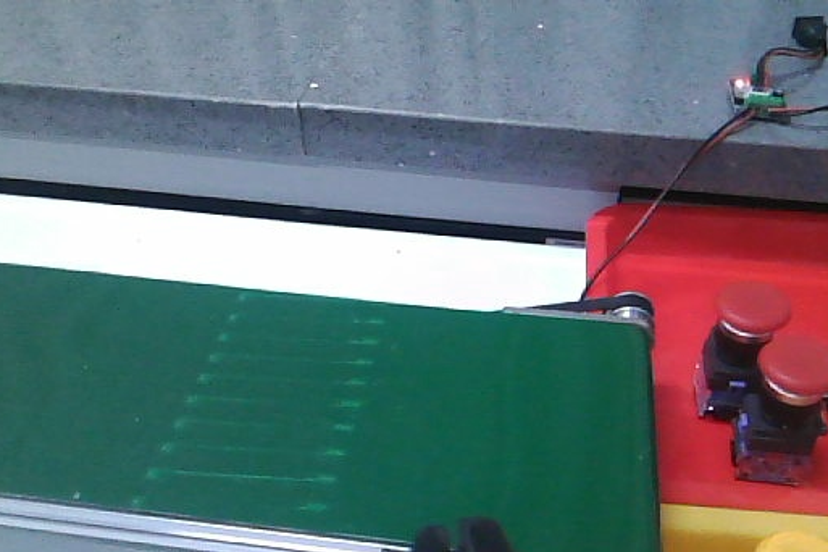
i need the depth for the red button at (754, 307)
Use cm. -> Around 41.1 cm
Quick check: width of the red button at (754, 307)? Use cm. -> Around 3.5 cm
